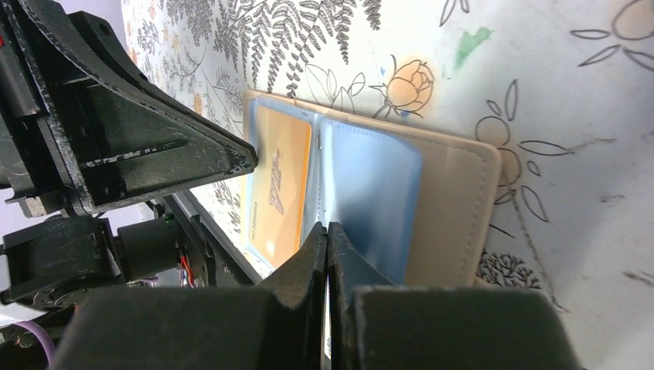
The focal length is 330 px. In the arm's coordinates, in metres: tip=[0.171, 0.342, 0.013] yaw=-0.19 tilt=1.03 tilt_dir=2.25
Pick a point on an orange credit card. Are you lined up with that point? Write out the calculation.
Orange credit card: pixel (278, 180)
Going straight down, the gripper lands at: (342, 225)
Error right in the picture ~ -0.046 m
Error up in the picture ~ 0.013 m
Picture right, in the arm's axes = (cos(yaw), sin(yaw)) = (cos(-0.19), sin(-0.19)) = (0.982, -0.189)
Picture up, in the arm's axes = (-sin(yaw), cos(yaw)) = (0.189, 0.982)
Move = error right * picture right + error up * picture up = -0.046 * (0.982, -0.189) + 0.013 * (0.189, 0.982) = (-0.043, 0.021) m
Target = tip + move = (0.171, 0.342) + (-0.043, 0.021) = (0.128, 0.363) m
Length of the move = sqrt((-0.043)**2 + 0.021**2) = 0.048 m
Lined up (within 0.02 m)? 0.048 >= 0.02, so no
